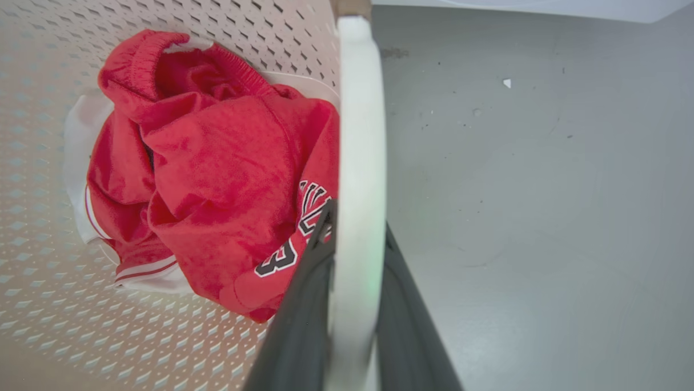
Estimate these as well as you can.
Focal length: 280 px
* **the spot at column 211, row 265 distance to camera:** 19.6 centimeters
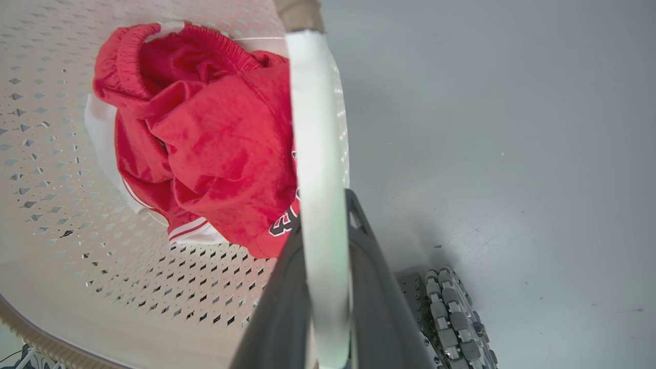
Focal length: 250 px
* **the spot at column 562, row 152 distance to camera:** 38.5 centimeters
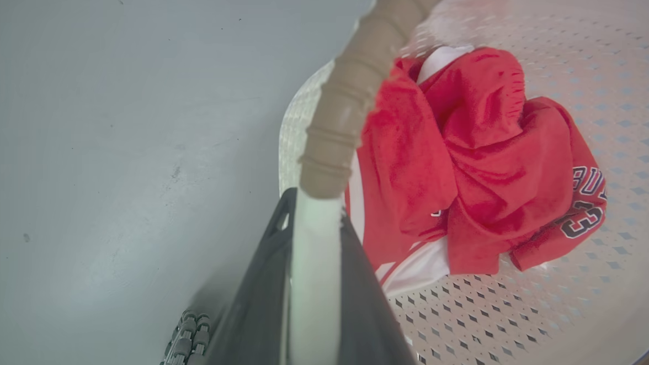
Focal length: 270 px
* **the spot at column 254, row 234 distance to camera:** 47.5 centimeters
